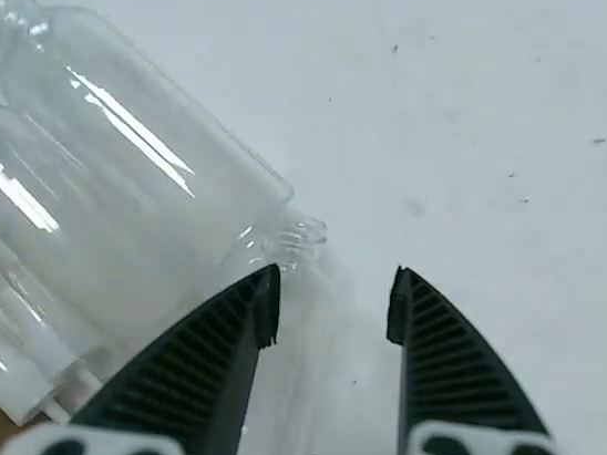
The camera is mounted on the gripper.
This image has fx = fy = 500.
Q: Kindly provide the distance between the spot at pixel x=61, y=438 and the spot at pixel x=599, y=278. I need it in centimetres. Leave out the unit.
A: 17
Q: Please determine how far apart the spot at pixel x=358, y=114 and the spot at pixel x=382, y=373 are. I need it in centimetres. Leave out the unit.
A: 10
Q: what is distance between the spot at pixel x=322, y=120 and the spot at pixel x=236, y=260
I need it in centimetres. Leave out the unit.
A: 6
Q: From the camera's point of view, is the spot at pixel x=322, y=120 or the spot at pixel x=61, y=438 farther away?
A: spot at pixel x=322, y=120
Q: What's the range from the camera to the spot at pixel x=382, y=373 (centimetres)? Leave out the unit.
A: 19
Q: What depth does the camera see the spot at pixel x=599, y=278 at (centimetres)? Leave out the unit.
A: 17
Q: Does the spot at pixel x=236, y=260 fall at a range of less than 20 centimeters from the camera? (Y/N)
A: Y
